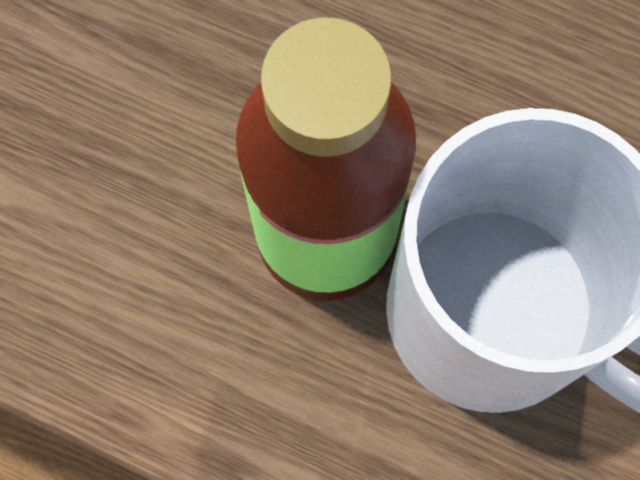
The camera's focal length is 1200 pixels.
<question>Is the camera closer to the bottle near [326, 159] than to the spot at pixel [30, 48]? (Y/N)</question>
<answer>Y</answer>
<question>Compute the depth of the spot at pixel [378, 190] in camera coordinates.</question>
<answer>30.9 centimeters</answer>
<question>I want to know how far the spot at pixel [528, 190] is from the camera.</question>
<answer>38.3 centimeters</answer>
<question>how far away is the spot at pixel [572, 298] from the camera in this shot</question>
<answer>40.7 centimeters</answer>
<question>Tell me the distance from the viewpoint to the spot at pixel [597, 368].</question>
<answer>37.6 centimeters</answer>
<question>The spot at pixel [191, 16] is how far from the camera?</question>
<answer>43.7 centimeters</answer>
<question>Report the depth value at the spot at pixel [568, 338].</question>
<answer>40.3 centimeters</answer>
